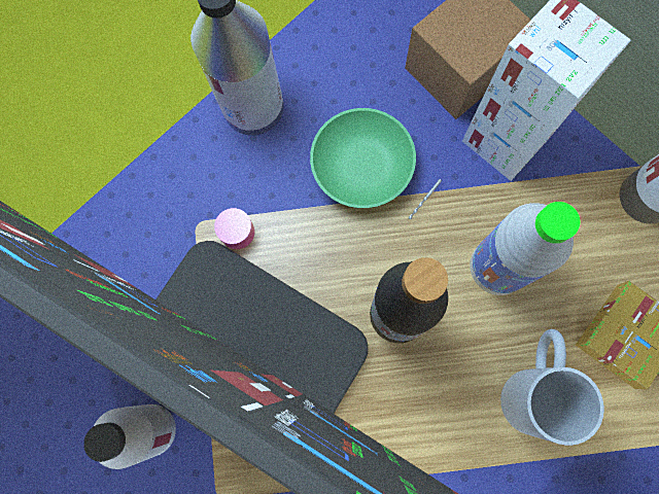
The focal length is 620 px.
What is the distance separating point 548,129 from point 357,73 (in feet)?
0.817

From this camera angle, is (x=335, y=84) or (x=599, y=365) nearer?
(x=599, y=365)

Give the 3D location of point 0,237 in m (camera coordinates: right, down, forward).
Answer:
(-0.152, -0.005, 0.287)

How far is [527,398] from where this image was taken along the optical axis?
536mm

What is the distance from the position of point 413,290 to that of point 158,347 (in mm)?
214

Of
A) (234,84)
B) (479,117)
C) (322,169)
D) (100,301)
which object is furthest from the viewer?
(322,169)

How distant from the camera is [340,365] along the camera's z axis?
2.068 ft

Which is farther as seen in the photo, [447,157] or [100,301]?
[447,157]

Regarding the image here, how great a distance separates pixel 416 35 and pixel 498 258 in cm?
24.9

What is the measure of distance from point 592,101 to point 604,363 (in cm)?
61.2

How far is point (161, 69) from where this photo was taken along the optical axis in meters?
1.587

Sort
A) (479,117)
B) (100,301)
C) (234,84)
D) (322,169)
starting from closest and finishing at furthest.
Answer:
(100,301), (234,84), (479,117), (322,169)

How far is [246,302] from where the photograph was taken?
0.647 m

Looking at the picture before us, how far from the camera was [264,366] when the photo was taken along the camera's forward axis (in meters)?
0.632

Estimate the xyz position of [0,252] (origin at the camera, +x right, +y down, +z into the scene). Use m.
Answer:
(-0.126, 0.002, 0.237)

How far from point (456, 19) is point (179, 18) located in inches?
46.29

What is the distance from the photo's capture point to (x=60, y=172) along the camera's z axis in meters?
1.535

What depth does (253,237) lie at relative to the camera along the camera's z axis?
26.42 inches

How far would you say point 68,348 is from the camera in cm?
65.2

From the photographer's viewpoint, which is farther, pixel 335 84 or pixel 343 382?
pixel 335 84

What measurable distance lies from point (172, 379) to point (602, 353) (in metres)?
0.521

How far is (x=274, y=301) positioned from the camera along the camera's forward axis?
646 millimetres

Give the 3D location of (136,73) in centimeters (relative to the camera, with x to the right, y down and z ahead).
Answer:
(-49.4, -44.4, 158.6)
